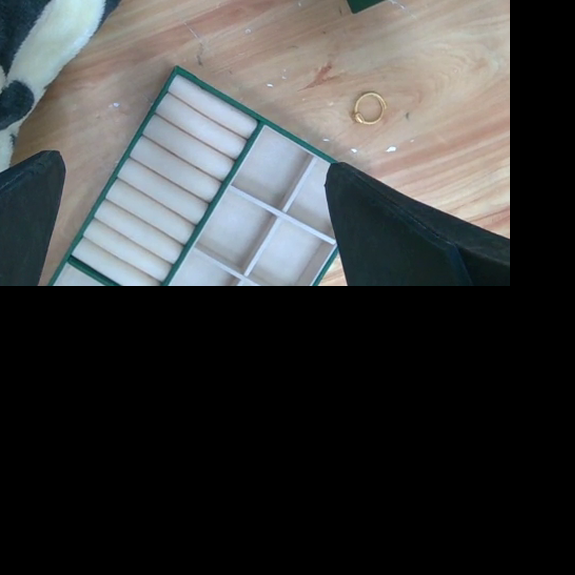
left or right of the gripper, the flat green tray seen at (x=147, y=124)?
Left.
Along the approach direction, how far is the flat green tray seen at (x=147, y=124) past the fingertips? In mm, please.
102 mm.
